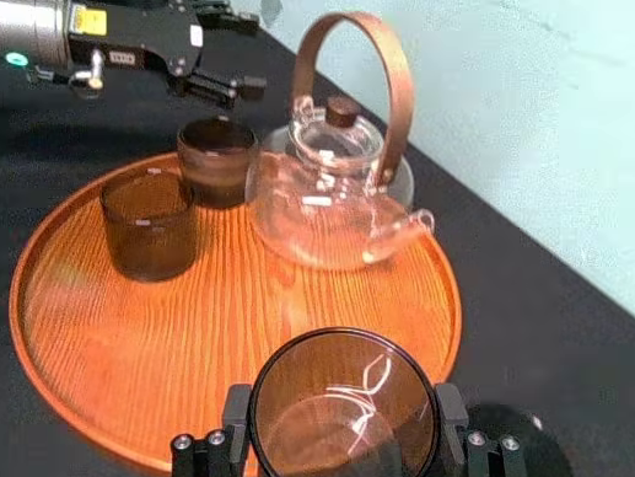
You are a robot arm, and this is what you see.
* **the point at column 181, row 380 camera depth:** 30 centimeters
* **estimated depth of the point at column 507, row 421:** 27 centimeters
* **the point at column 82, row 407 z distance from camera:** 28 centimeters
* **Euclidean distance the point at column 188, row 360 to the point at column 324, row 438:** 15 centimeters
